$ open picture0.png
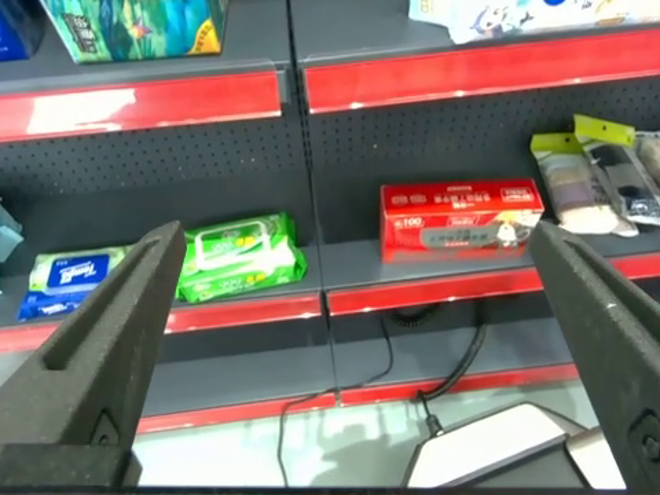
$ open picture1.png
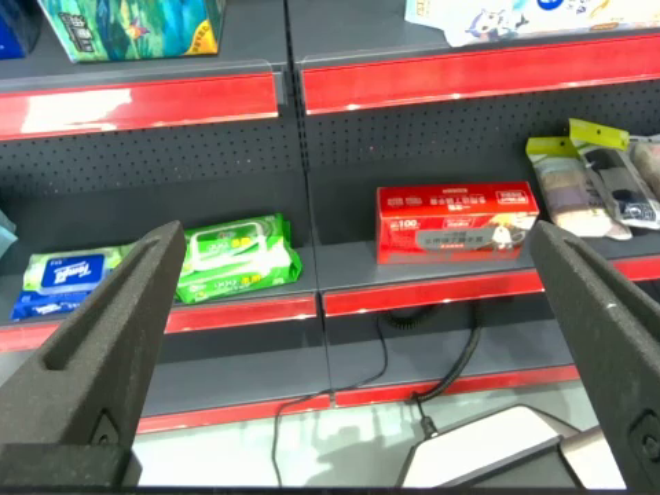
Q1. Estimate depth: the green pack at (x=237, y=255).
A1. ~607 millimetres.

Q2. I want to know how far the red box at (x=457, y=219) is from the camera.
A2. ~594 millimetres.

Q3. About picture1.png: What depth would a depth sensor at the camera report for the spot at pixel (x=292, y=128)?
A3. ~734 millimetres.

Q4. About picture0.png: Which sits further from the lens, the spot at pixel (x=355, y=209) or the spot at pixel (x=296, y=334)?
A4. The spot at pixel (x=296, y=334).

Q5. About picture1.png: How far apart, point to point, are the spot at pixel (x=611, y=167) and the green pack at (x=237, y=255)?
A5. ~589 millimetres.

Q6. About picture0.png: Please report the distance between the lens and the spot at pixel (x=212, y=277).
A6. ~599 millimetres.

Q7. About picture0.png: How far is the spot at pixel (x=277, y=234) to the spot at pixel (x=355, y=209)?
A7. ~156 millimetres.

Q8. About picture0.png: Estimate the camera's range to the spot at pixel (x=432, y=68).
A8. ~370 millimetres.

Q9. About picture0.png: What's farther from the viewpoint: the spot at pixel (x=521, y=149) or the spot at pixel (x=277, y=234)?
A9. The spot at pixel (x=521, y=149).

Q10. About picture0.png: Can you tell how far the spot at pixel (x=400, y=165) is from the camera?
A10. ~778 millimetres.

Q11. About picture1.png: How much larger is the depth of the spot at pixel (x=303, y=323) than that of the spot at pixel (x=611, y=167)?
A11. ~247 millimetres.

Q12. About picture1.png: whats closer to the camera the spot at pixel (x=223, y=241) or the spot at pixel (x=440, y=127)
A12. The spot at pixel (x=223, y=241).

